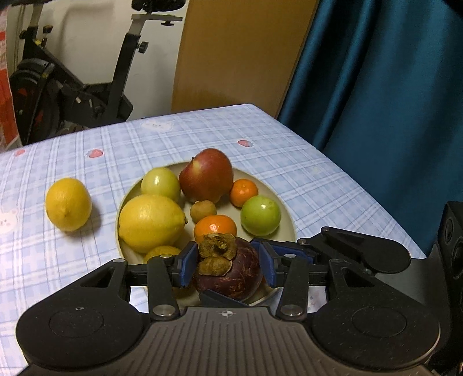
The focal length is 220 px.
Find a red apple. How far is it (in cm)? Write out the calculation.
Location: (206, 178)
Edge pixels: (186, 197), (228, 159)
Span in the image = sqrt((228 - 186)^2 + (197 - 159)^2) = 57 px
Physical span ≈ 6.5 cm
Distance = focal length * physical span / span in the image = 220 * 6.5 / 57 = 25.1 cm
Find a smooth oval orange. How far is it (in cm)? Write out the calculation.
Location: (219, 224)
Edge pixels: (193, 231), (235, 223)
Span in the image = sqrt((235 - 193)^2 + (231 - 223)^2) = 43 px
Physical span ≈ 4.0 cm
Distance = focal length * physical span / span in the image = 220 * 4.0 / 43 = 20.5 cm
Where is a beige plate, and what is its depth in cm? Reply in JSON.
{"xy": [187, 296], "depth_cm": 16.1}
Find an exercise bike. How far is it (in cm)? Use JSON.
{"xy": [58, 103], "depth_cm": 74.3}
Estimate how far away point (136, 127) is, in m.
0.37
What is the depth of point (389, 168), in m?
0.38
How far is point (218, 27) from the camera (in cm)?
41.1
